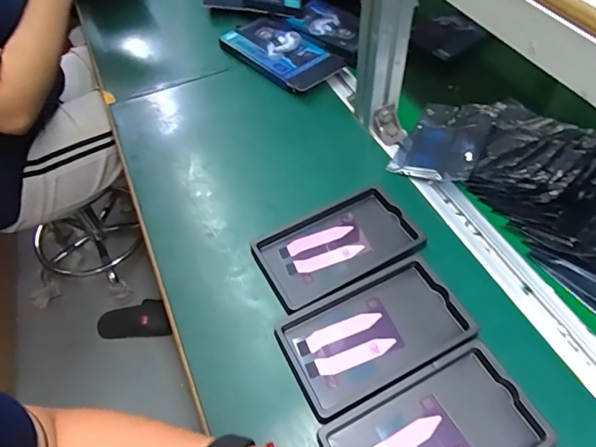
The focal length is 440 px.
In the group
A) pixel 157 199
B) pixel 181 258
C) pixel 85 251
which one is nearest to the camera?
pixel 181 258

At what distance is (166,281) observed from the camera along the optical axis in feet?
1.474

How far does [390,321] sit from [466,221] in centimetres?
15.3

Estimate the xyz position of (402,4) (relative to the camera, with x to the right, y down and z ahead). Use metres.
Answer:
(0.106, -0.221, 0.449)

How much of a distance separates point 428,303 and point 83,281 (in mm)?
1038

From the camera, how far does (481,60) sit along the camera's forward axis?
24.39 inches

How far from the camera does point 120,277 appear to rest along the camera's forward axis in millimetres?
1185

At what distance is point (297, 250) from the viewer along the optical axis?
45.7cm

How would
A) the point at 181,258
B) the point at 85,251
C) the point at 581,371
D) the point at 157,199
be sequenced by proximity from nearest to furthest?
1. the point at 581,371
2. the point at 181,258
3. the point at 157,199
4. the point at 85,251

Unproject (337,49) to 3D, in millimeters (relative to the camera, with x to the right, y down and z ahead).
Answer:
(57, -254, 646)

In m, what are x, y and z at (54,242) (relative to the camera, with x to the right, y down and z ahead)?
(-0.754, 0.059, 1.370)

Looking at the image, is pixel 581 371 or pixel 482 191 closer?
pixel 581 371

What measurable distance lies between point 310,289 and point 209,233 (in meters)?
0.127

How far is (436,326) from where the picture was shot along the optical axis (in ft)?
1.292

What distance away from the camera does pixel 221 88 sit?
2.032ft

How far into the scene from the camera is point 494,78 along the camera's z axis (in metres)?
0.611

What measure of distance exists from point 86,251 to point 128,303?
0.313 metres

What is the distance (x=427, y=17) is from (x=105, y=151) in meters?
0.636

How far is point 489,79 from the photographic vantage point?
61.3cm

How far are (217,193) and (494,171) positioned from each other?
0.307 metres

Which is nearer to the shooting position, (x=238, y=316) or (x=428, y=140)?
(x=238, y=316)

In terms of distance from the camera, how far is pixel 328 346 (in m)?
0.395

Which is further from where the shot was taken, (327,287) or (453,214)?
(453,214)
